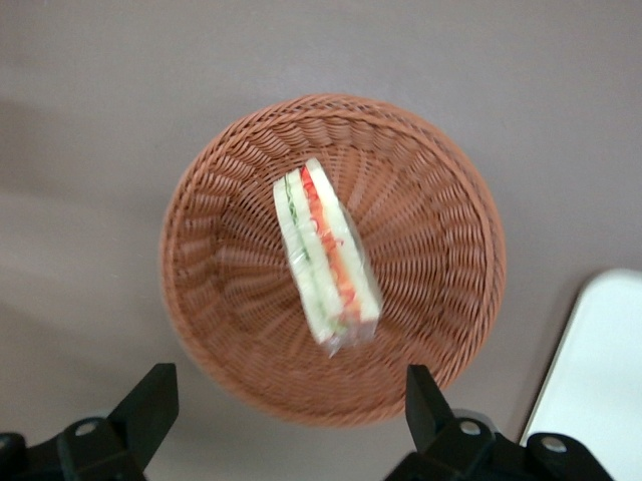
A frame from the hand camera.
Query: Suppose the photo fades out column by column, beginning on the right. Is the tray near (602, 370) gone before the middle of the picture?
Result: yes
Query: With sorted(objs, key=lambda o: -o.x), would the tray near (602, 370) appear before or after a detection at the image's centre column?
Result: before
